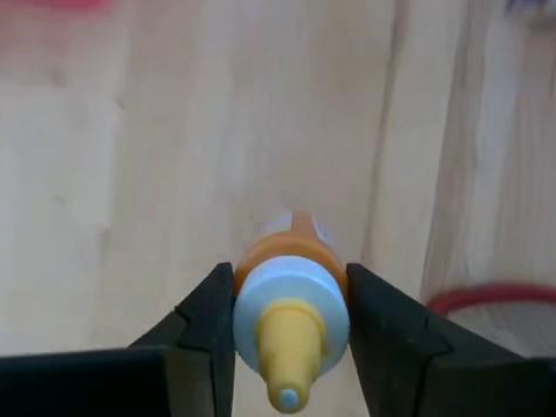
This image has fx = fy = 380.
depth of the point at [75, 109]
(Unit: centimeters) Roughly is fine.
26 centimeters.
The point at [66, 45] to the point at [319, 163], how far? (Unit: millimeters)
197 millimeters.
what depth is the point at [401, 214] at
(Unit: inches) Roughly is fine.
11 inches.
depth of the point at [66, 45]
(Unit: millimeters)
256 millimeters.
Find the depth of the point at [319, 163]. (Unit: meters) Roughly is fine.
0.27 meters.
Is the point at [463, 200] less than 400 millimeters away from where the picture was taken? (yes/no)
Yes.
